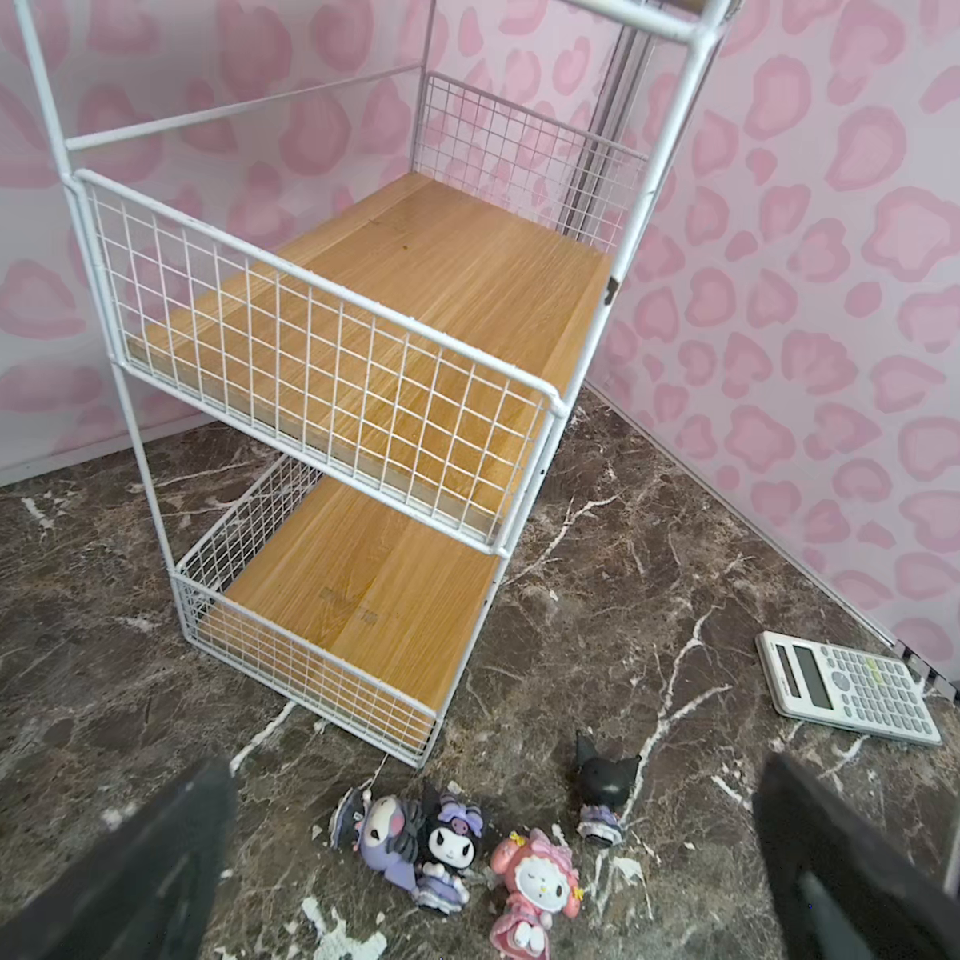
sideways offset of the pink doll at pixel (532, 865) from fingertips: right by 2.6 cm
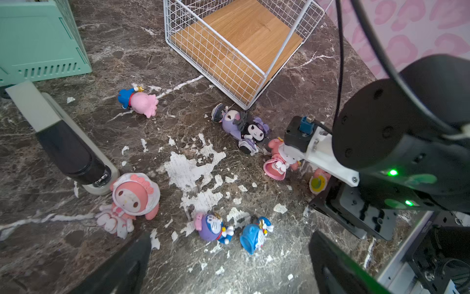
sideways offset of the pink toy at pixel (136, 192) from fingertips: left by 10.1 cm
